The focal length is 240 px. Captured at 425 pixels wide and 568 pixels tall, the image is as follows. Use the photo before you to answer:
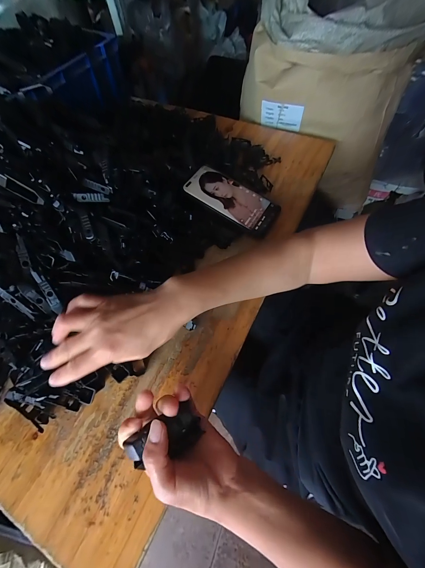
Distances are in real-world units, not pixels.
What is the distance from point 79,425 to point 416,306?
376 millimetres

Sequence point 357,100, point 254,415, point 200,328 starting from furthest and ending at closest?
point 357,100
point 254,415
point 200,328

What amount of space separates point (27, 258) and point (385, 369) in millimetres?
414

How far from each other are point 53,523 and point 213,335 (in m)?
0.255

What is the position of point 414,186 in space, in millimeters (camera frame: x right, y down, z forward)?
(650, -314, 791)

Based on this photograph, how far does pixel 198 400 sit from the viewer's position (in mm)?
294

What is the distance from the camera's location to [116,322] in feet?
0.761

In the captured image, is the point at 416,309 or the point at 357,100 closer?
the point at 416,309

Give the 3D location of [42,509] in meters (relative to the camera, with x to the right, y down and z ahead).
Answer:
(-0.180, 0.238, 0.253)

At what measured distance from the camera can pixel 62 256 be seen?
31.1cm

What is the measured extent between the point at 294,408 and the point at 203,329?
0.194 m

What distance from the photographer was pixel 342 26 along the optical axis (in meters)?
0.397

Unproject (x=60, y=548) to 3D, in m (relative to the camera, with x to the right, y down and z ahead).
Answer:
(-0.152, 0.264, 0.240)

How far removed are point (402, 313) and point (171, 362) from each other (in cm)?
25.7

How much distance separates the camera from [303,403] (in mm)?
367

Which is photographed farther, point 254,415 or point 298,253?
point 254,415

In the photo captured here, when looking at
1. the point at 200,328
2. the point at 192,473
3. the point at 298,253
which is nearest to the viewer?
the point at 192,473

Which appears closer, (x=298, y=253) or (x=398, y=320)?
(x=398, y=320)

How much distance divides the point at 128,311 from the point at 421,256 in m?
0.276

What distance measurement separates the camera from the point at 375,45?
40.9 cm

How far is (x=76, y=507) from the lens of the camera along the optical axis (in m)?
0.253

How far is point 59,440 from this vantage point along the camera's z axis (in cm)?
28.3

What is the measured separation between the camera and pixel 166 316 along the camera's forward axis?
241 mm
